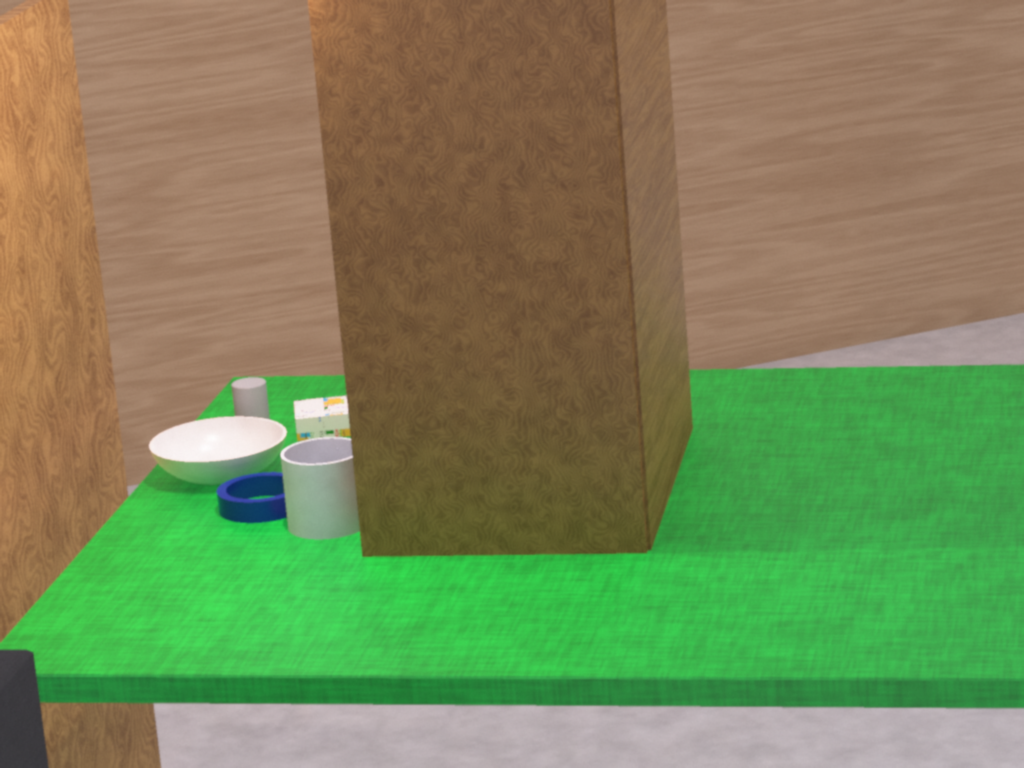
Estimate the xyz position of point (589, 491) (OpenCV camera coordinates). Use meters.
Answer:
(0.079, 0.109, 3.156)

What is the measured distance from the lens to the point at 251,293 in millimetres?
6180

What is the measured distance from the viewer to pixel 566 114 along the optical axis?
3.037m

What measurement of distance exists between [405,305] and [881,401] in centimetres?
70.1

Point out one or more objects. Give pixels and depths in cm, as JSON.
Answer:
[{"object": "bowl", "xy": [218, 448], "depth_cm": 355.4}, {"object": "mug", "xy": [320, 488], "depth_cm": 326.2}]

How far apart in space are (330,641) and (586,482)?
0.327m

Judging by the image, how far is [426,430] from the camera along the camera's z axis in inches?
124.60

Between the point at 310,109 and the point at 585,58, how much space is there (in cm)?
315.1

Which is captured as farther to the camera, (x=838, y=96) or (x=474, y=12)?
(x=838, y=96)

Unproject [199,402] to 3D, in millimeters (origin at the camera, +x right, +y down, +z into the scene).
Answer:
(-623, 37, 6199)

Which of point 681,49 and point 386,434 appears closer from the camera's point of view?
point 386,434

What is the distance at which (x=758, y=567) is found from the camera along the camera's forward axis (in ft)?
10.188

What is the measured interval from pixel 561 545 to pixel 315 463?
31.8 cm

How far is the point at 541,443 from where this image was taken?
3.148 metres

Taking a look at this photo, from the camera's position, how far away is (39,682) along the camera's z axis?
2.985 meters

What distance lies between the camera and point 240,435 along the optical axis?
3559mm

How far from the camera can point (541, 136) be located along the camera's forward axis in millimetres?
3048
